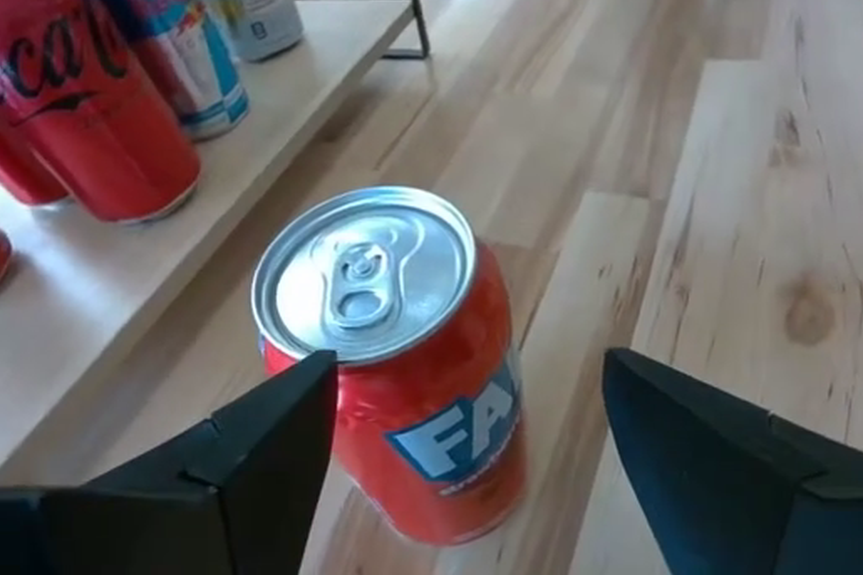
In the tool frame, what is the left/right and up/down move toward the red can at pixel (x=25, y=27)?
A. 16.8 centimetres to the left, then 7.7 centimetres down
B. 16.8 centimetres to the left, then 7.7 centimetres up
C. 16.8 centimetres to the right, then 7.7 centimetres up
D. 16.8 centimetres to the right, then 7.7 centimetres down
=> B. 16.8 centimetres to the left, then 7.7 centimetres up
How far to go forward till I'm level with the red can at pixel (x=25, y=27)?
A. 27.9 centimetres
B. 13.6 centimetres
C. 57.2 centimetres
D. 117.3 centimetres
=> B. 13.6 centimetres
